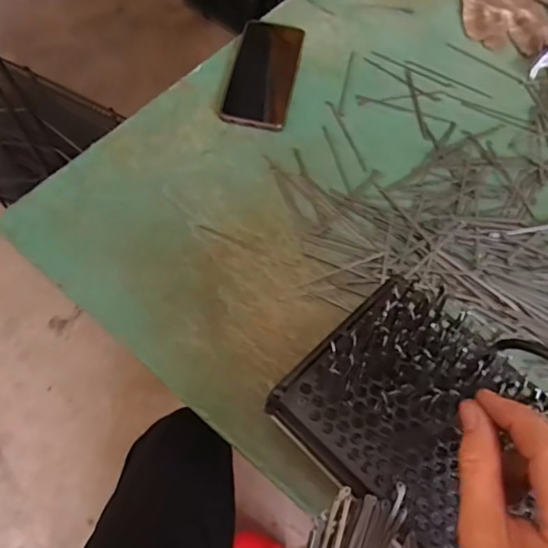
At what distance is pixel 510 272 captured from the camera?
1.706 feet

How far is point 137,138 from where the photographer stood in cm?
57.1

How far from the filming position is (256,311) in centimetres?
48.9

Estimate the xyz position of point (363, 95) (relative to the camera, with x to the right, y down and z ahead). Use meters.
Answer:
(0.108, -0.214, 0.629)

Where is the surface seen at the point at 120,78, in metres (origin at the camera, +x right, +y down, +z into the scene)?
(-0.428, -0.545, 1.463)

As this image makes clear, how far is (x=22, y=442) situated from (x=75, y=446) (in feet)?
0.328

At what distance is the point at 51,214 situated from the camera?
514mm

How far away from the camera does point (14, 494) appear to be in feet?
3.197

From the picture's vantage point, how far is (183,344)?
18.43 inches

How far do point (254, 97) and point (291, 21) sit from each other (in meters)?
0.145

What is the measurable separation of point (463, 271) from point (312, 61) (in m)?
0.325

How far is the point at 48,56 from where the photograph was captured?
4.690ft

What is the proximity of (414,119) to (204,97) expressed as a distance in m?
0.246

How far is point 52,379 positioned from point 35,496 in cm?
22.1

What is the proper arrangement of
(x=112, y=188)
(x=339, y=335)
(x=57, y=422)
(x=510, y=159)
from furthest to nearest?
(x=57, y=422)
(x=510, y=159)
(x=112, y=188)
(x=339, y=335)

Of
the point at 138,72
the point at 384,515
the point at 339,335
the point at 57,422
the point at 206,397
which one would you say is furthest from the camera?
the point at 138,72

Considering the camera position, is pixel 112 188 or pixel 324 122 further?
pixel 324 122

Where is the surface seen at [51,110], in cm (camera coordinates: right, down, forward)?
(-51.3, -37.7, 120.7)

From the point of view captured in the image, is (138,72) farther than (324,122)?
Yes

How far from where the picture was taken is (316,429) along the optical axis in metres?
0.357

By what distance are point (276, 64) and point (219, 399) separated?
16.19 inches

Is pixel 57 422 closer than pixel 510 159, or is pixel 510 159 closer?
pixel 510 159

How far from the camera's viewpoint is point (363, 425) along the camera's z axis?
14.05 inches
